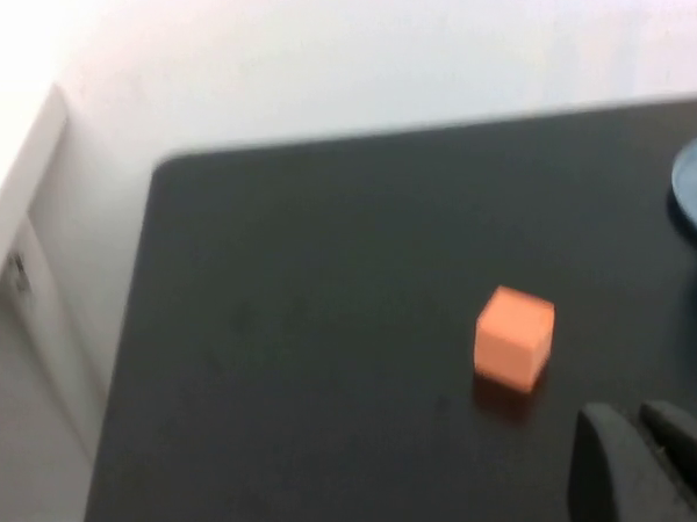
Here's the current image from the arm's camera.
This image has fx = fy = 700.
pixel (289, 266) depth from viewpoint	545 mm
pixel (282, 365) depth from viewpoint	462 mm
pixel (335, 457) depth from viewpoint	403 mm
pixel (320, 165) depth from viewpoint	661 mm
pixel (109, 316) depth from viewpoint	818 mm
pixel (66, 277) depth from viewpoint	778 mm
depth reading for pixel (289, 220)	593 mm
